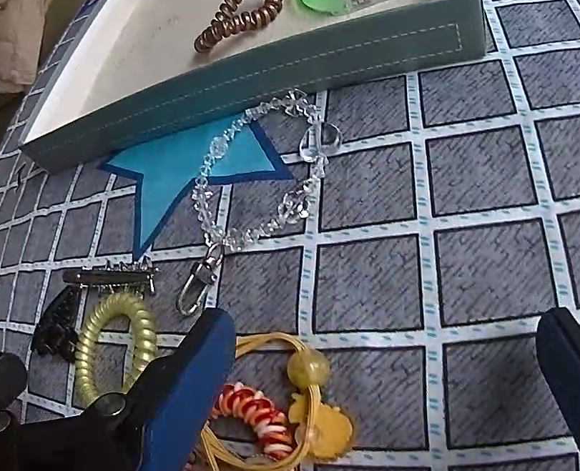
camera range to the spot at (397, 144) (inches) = 7
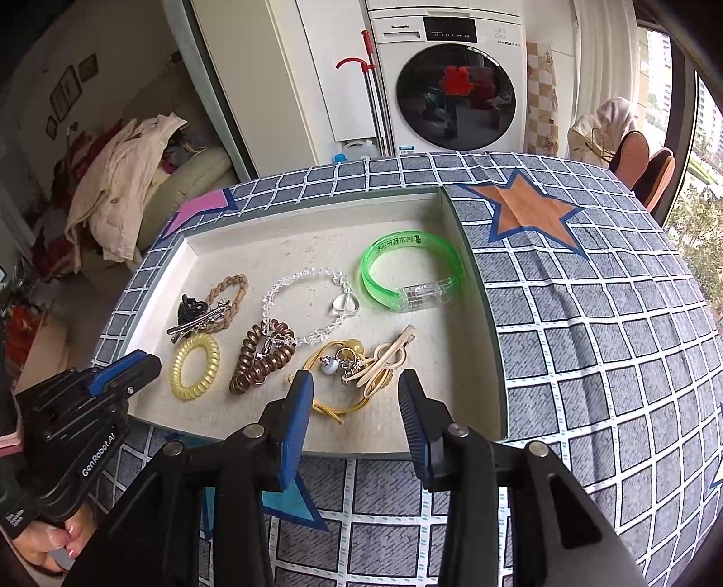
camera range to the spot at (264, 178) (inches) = 15
